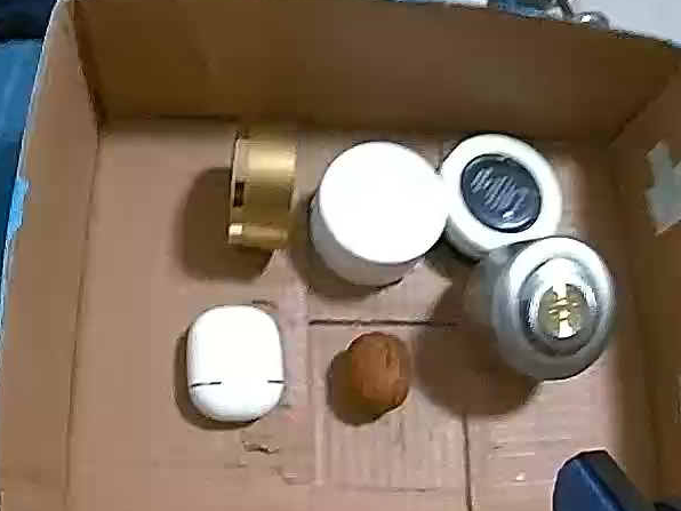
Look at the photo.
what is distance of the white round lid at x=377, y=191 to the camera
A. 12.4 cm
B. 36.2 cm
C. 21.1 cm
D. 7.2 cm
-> B.
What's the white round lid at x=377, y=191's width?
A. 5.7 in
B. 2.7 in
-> B.
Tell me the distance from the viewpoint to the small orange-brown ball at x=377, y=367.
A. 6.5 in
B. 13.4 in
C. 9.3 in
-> B.
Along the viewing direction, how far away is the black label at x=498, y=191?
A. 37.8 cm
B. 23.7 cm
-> A.
